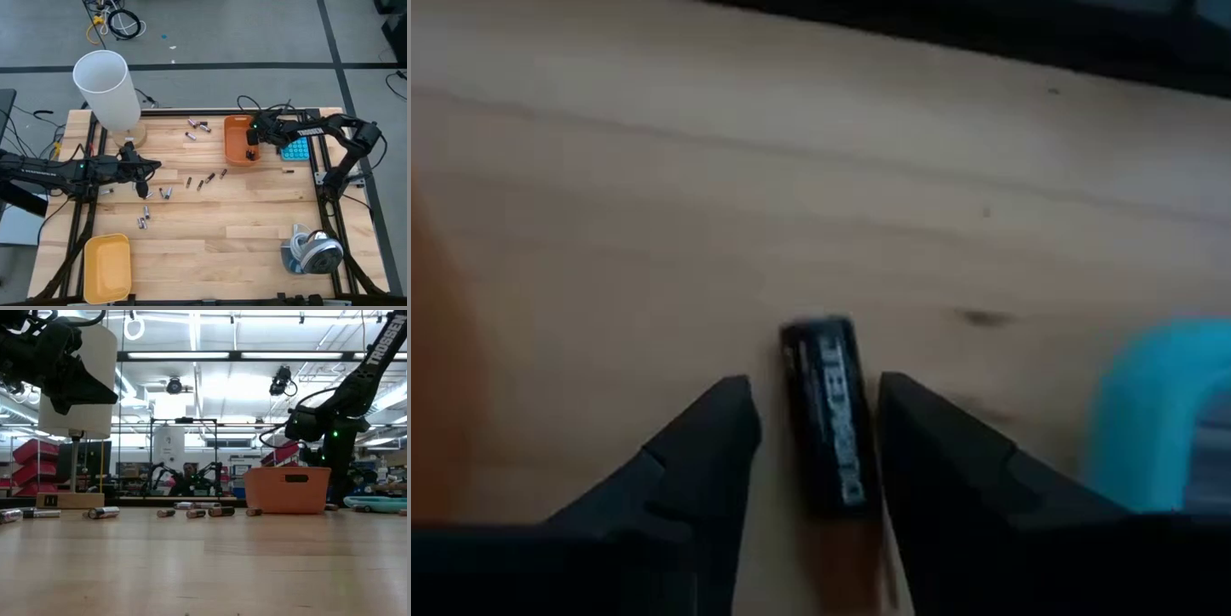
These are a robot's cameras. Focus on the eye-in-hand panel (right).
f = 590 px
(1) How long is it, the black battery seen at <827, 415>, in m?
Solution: Around 0.032 m.
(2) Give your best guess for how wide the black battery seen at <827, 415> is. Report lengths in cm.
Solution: Around 1.3 cm.
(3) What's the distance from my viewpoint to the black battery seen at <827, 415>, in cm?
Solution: Around 9.7 cm.
